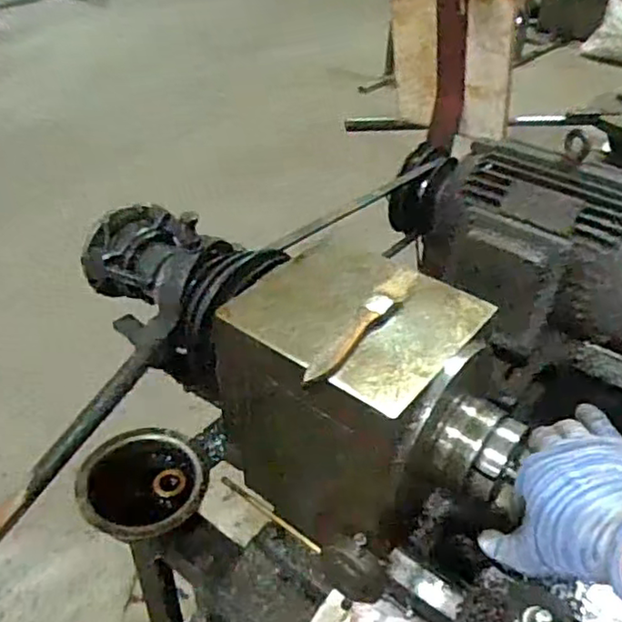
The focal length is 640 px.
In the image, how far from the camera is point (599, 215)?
27.22 inches

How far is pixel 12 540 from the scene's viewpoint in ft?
4.676

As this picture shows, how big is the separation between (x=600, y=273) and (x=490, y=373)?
0.159 metres

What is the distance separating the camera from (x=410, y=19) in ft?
3.140

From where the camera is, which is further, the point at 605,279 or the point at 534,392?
the point at 534,392

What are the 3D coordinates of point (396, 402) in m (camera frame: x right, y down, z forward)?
(0.059, 0.062, 0.439)

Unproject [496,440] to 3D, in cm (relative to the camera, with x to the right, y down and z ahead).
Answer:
(13.7, 9.6, 47.8)

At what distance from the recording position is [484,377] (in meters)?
0.727

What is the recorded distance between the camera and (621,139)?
50.05 inches

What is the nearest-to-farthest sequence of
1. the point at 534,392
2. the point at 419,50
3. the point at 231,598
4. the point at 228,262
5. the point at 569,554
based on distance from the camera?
the point at 569,554 < the point at 228,262 < the point at 231,598 < the point at 534,392 < the point at 419,50

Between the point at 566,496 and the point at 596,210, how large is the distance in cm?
41.5

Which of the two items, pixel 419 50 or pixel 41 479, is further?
pixel 419 50

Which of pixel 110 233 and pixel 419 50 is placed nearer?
pixel 110 233

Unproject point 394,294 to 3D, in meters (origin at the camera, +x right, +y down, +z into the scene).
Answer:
(0.067, -0.014, 0.519)

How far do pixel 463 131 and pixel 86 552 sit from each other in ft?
3.808

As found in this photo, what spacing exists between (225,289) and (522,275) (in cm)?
31.4

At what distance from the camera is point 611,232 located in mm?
681

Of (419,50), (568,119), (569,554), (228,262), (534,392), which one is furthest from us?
(568,119)

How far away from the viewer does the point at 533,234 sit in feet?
2.226

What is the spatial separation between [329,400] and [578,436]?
6.68 inches

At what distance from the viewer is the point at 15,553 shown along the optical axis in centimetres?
141.1

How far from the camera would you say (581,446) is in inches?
16.09

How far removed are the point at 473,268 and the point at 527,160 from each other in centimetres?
16.2
